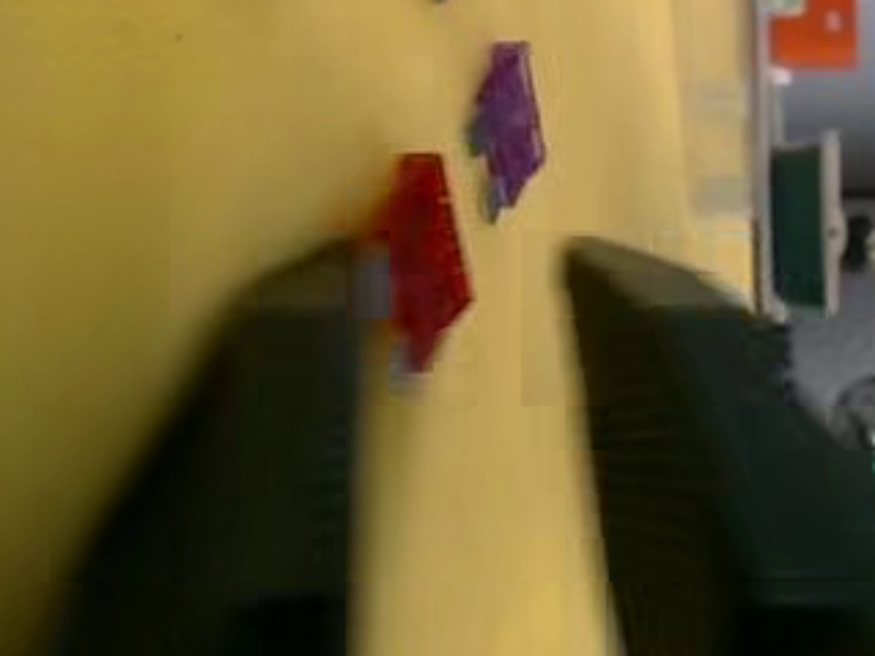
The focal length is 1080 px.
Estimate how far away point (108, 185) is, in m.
0.068
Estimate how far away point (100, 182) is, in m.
0.067
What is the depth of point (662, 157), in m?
0.302
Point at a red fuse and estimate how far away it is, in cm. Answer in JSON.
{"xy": [423, 253], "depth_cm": 9.8}
